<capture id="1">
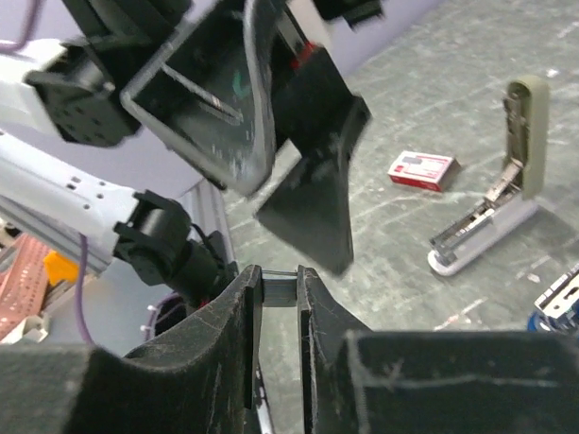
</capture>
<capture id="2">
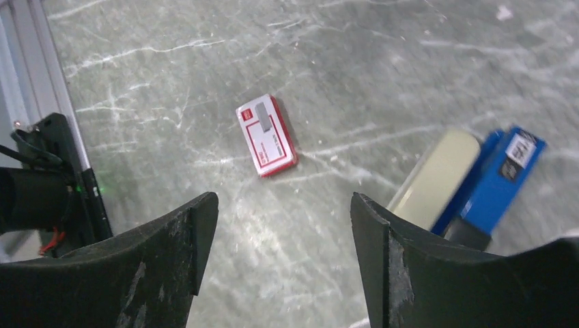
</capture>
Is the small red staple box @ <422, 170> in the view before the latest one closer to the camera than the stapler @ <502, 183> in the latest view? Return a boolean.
false
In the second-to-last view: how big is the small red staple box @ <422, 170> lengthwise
73 mm
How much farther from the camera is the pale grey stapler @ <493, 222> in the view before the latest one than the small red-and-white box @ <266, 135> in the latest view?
73 mm
